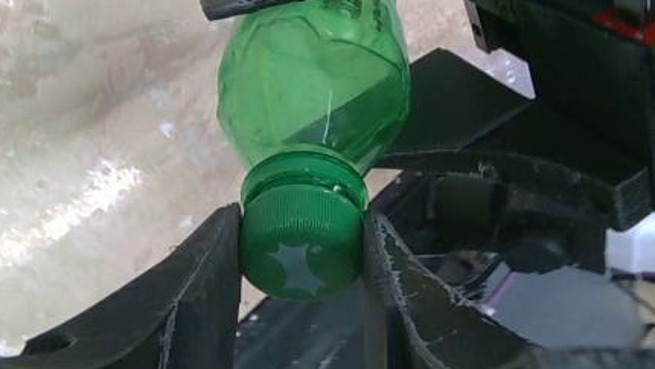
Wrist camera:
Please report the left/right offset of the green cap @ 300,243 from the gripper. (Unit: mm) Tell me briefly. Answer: Something like 1 mm to the right.
